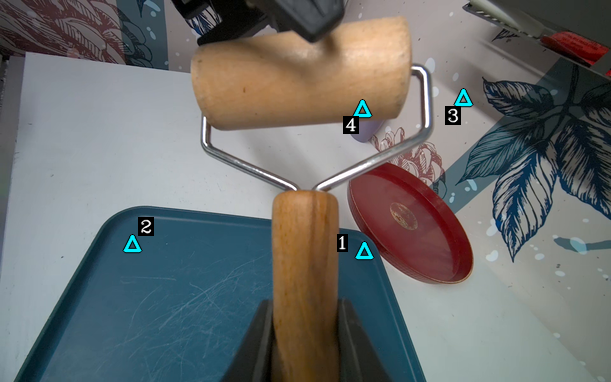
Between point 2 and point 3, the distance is 26 inches.
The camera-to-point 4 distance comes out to 4 inches.
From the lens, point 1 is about 15 inches away.
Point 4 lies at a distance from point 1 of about 13 inches.
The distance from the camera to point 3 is 20 inches.
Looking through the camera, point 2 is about 10 inches away.
